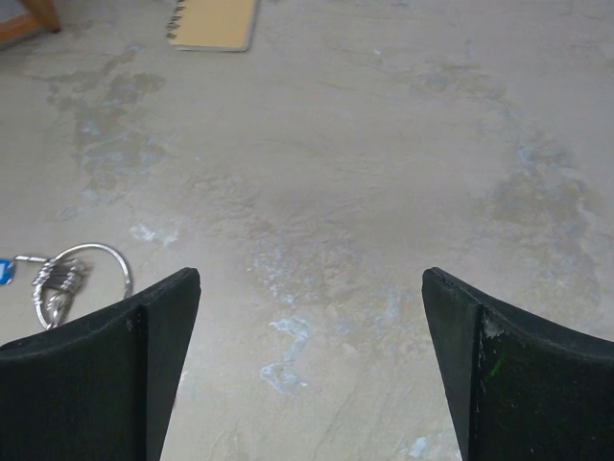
- the surface at [492, 421] camera depth: 9 cm
- farther one between the surface at [259, 214] and the surface at [507, 346]: the surface at [259, 214]
- range the surface at [264, 443] to the surface at [3, 169]: 36 cm
- measured distance the surface at [259, 214] to the surface at [492, 421]: 27 cm
- the surface at [3, 169] depth estimate: 37 cm
- closer to viewer the surface at [264, 443] vs the surface at [566, 340]: the surface at [566, 340]
- the surface at [566, 340] distance from the surface at [161, 196]: 33 cm
